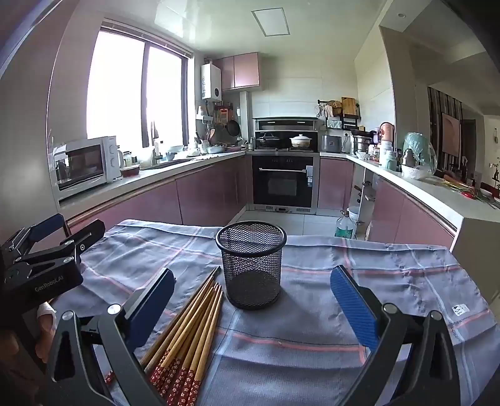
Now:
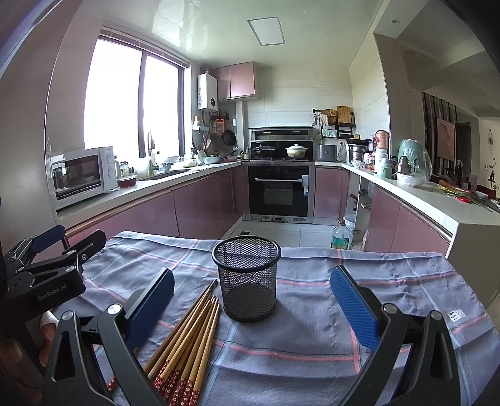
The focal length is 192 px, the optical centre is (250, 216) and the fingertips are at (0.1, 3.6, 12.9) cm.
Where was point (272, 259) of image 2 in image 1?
[277, 245]
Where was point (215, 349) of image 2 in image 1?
[218, 338]
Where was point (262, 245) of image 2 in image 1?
[267, 231]
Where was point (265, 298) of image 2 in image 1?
[269, 286]
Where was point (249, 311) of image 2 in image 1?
[252, 299]
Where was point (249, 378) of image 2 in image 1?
[252, 368]
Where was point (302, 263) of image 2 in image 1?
[307, 251]
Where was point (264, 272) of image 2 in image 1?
[269, 259]
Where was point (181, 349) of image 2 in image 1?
[182, 338]
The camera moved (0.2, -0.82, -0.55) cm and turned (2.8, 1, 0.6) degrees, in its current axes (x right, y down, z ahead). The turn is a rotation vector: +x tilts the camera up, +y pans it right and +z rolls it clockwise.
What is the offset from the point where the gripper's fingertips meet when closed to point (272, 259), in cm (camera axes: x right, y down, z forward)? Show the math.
In image 1: (277, 245)
Lens distortion: small
Without the rotation = (277, 245) rotated by (-2.8, -1, -0.6) degrees = (274, 254)
Parallax in y = 254 − 259 = -5 px, too small to triangulate
Estimated depth ≈ 22.3 cm
Right of the camera = (x − centre x) × depth / focal length = (272 − 250) × 22.3 / 192 = 2.6 cm
Down from the camera = (y − centre y) × depth / focal length = (259 − 216) × 22.3 / 192 = 5.0 cm
From the fingertips = (right, down, depth) − fingertips = (2.6, 5.0, 22.3) − (0.1, 3.6, 12.9) = (2.5, 1.4, 9.4) cm
Would the fingertips close on that exact spot? no
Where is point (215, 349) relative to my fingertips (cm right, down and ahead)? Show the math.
In image 1: (218, 338)
Lens distortion: too large to triangulate
Estimated depth ≈ 19.6 cm
Right of the camera ≈ -4.4 cm
Down from the camera ≈ 16.8 cm
From the fingertips = (right, down, depth) − fingertips = (-4.4, 16.8, 19.6) − (0.1, 3.6, 12.9) = (-4.5, 13.2, 6.7) cm
Would the fingertips close on that exact spot? no
